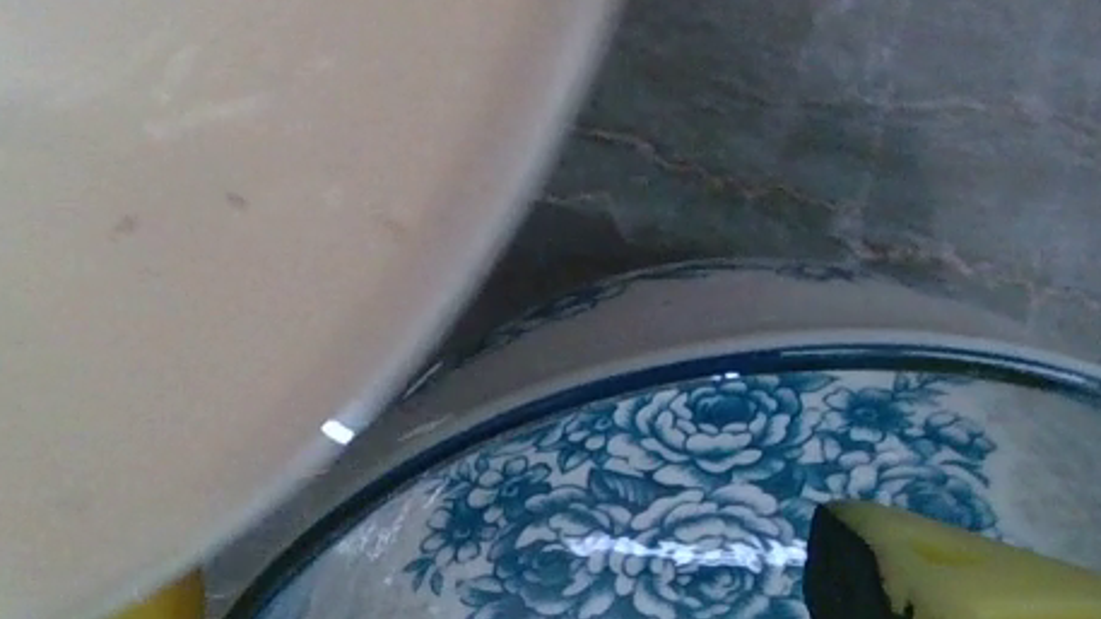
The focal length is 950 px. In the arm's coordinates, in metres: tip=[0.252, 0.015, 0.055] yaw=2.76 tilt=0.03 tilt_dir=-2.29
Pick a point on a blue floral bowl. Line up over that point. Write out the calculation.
Blue floral bowl: at (707, 547)
Spot straight below the gripper: (512, 313)
Offset right in the image: about 0.027 m
Offset up in the image: about -0.032 m
Image right, in the arm's axes = (cos(yaw), sin(yaw)) = (cos(2.76), sin(2.76)) = (-0.928, 0.372)
Image up, in the arm's axes = (-sin(yaw), cos(yaw)) = (-0.372, -0.928)
Move = offset right * image right + offset up * image up = 0.027 * (-0.928, 0.372) + (-0.032) * (-0.372, -0.928) = (-0.013, 0.040) m
New position = tip + move = (0.252, 0.015) + (-0.013, 0.040) = (0.239, 0.055) m
Distance to move = sqrt((-0.013)^2 + 0.040^2) = 0.042 m
Lined up to begin with (within 0.02 m)? 0.042 >= 0.02, so no
